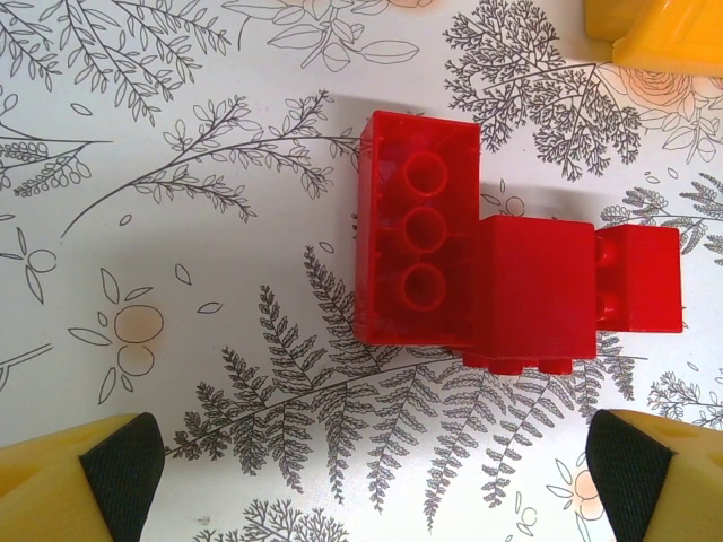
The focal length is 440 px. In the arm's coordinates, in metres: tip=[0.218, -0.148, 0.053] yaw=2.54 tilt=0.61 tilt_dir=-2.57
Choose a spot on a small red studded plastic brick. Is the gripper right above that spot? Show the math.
Small red studded plastic brick: pixel (418, 213)
Where the gripper would land: (336, 399)
Error right in the picture ≈ 0.019 m
Error up in the picture ≈ 0.053 m
Picture right, in the arm's axes = (cos(yaw), sin(yaw)) = (cos(2.54), sin(2.54)) = (-0.824, 0.566)
Picture up, in the arm's axes = (-sin(yaw), cos(yaw)) = (-0.566, -0.824)
Move = error right × picture right + error up × picture up = 0.019 × (-0.824, 0.566) + 0.053 × (-0.566, -0.824) = (-0.046, -0.033) m
Target = tip + move = (0.218, -0.148) + (-0.046, -0.033) = (0.172, -0.181) m
Length of the move = √((-0.046)² + (-0.033)²) = 0.057 m
Lined up (within 0.02 m)? 0.057 ≥ 0.02, so no
